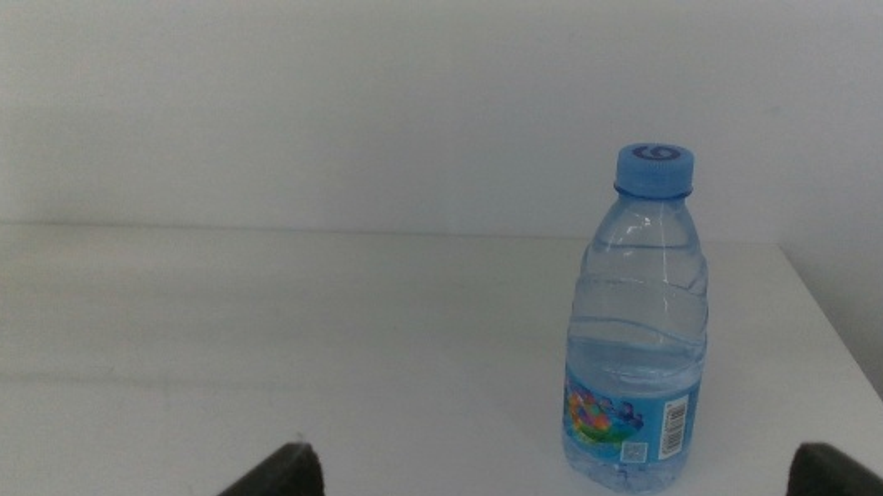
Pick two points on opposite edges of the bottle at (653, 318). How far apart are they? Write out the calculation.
True size ≈ 6.2 cm
Edges: (570, 314), (706, 322)
Apparent size = sqrt((706 - 570)^2 + (322 - 314)^2) = 136 px
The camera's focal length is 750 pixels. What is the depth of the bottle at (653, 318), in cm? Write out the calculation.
Depth = focal length * true size / apparent size = 750 * 6.2 / 136 = 34.2 cm
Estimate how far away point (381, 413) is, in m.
0.431
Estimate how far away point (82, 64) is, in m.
0.585
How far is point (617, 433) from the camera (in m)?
0.351
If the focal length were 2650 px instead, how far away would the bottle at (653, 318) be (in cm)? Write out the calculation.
Depth = focal length * true size / apparent size = 2650 * 6.2 / 136 = 120.8 cm
